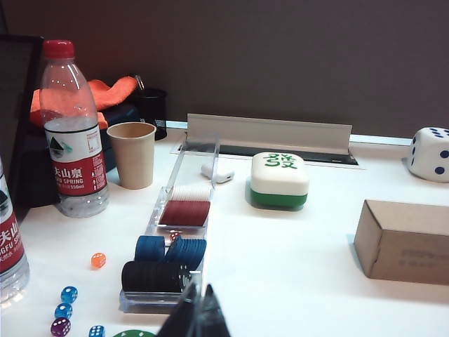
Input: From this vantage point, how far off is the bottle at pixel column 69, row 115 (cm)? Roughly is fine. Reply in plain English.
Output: The z-distance from the camera to the bottle at pixel column 69, row 115 is 39 cm.
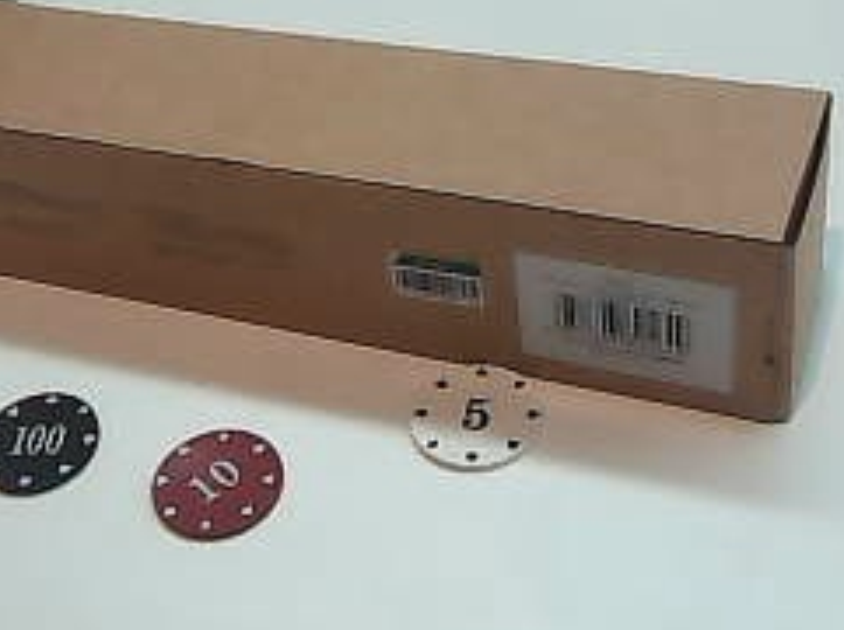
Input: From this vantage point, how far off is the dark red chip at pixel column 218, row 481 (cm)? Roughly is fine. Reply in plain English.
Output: The z-distance from the camera to the dark red chip at pixel column 218, row 481 is 46 cm.
